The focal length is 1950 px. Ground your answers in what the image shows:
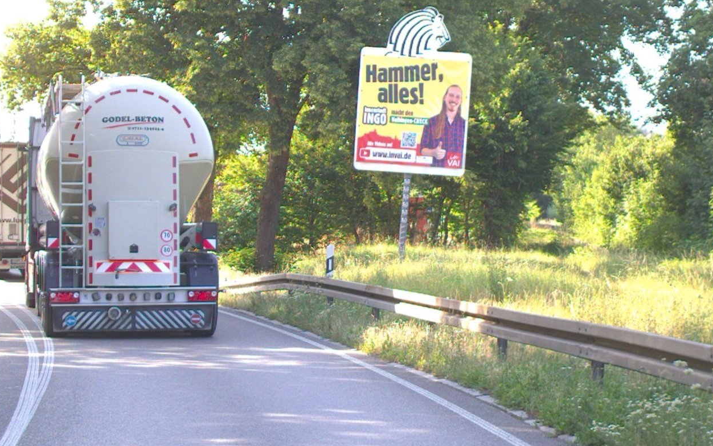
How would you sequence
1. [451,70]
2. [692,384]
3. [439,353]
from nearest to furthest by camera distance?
[692,384] < [439,353] < [451,70]

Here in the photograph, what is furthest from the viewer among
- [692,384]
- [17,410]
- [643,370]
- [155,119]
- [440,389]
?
[155,119]

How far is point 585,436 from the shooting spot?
47.3 ft

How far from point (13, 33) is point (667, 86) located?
34.8 metres

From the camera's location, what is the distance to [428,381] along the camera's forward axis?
20.2 metres

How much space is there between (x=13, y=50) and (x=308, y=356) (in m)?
26.8

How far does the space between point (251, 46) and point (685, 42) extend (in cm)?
3156

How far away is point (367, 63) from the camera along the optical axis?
45.7m

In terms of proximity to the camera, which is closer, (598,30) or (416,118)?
(416,118)

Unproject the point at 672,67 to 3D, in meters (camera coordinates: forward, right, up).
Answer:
(72.13, 11.60, 5.68)

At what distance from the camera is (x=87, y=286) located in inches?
1084

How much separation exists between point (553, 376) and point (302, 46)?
94.0ft

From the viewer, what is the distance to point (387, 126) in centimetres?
4417

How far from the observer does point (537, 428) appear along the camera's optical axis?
15434 millimetres

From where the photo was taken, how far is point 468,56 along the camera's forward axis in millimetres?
44029

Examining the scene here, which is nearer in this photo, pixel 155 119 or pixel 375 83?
pixel 155 119

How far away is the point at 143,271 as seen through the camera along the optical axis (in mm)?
27414

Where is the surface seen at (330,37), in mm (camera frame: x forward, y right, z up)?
(45505, -609, 4273)

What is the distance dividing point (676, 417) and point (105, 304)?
1590 centimetres

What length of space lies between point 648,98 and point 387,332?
5238cm

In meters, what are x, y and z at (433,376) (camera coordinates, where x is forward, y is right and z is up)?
(20.96, 0.82, -1.63)

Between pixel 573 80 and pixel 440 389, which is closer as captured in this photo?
pixel 440 389

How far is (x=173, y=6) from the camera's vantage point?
48.2 metres
